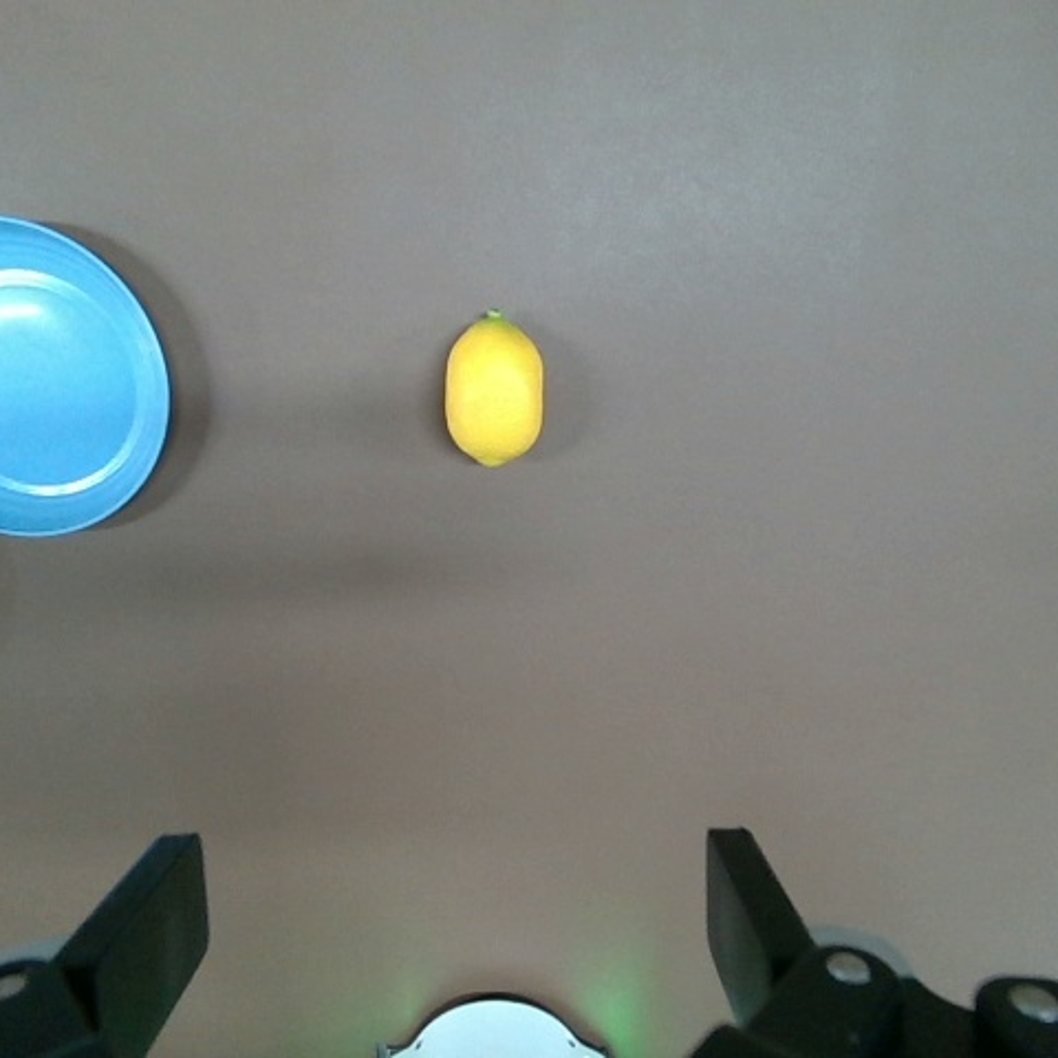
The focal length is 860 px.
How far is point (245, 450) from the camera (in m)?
0.58
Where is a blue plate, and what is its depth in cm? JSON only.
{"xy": [7, 369], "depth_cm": 55.2}
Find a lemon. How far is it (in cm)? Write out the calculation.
Pixel: (497, 364)
Edges: (493, 311), (493, 466)
Span in pixels = 466 - 311 = 155 px
True span ≈ 9.6 cm
Depth = focal length × true span / span in pixels = 860 × 9.6 / 155 = 53.3 cm
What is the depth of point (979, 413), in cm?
56.6
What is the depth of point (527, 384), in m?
0.51
